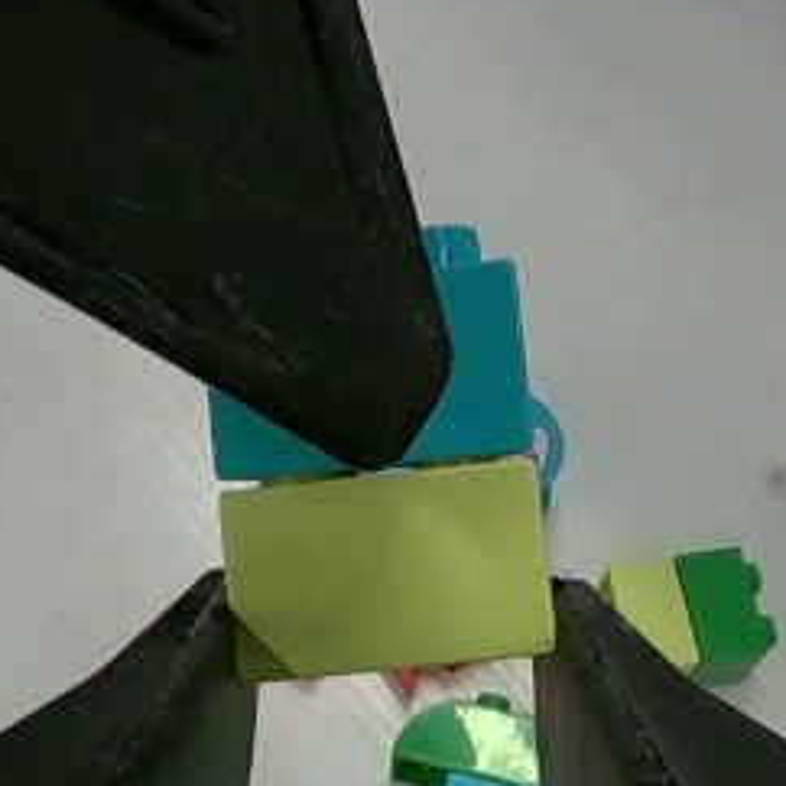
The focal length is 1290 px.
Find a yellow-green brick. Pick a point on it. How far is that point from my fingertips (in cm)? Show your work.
Where the fingertips would meet: at (392, 603), depth ≈ 14.9 cm
Yellow-green brick: at (378, 573), depth ≈ 12.4 cm
Ahead = object depth - fingertip depth = 12.4 - 14.9 = -2.5 cm
Right of the fingertips ≈ -0.1 cm
Down from the fingertips ≈ -0.6 cm
Straight-line distance = √(ahead² + right² + down²) = √((-2.5)² + (-0.1)² + (-0.6)²) = 2.6 cm
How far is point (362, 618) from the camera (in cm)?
12.4
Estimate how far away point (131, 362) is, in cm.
42.0
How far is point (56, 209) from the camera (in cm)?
10.0
